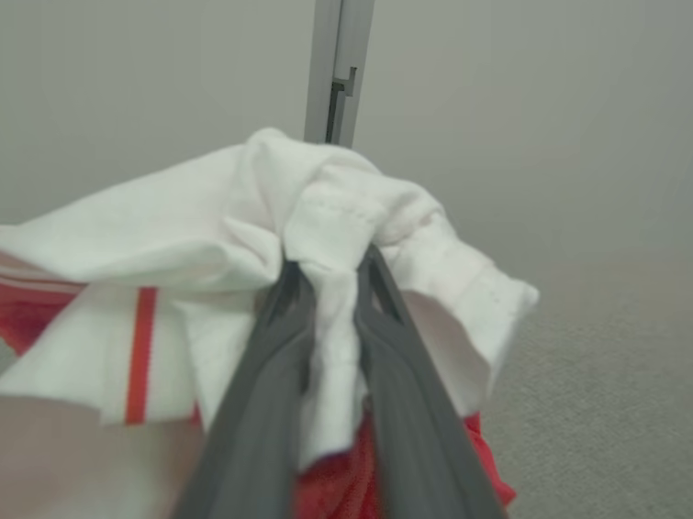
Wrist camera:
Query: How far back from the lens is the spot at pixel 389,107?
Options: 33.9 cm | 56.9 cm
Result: 56.9 cm
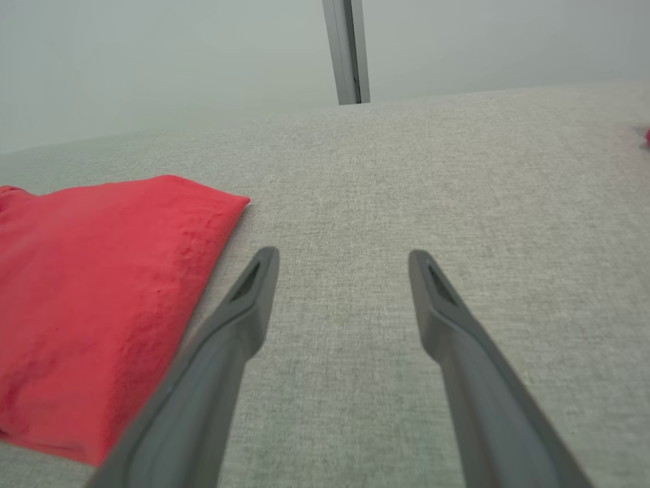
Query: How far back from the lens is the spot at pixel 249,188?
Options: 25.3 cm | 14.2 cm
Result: 25.3 cm
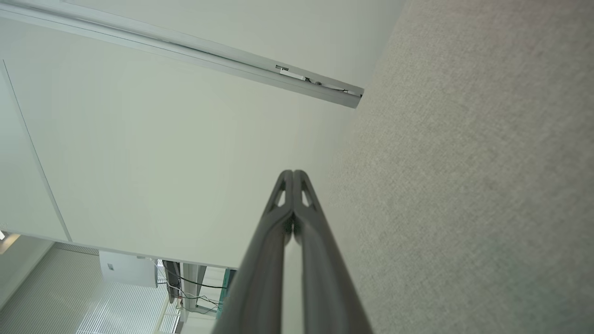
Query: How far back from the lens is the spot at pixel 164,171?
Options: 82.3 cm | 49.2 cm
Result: 82.3 cm
